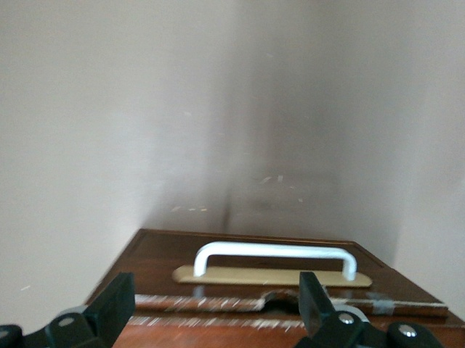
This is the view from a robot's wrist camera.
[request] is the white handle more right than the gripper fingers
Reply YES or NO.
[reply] YES
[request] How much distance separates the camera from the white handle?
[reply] ~281 mm
